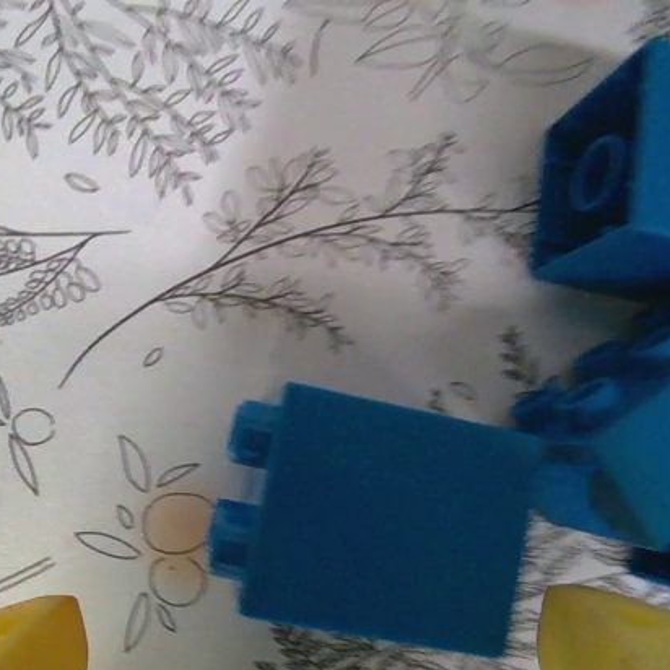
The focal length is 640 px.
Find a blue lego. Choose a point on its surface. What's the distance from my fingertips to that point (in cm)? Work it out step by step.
Where the fingertips would meet: pixel (312, 623), depth ≈ 9.4 cm
Blue lego: pixel (382, 532), depth ≈ 8.5 cm
Forward = object depth - fingertip depth = 8.5 - 9.4 = -0.9 cm
Right of the fingertips ≈ 0.9 cm
Down from the fingertips ≈ -1.5 cm
Distance = √(forward² + right² + down²) = √((-0.9)² + 0.9² + (-1.5)²) = 2.0 cm
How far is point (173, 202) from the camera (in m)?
0.12
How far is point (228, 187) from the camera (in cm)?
11.7
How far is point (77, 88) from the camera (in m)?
0.11
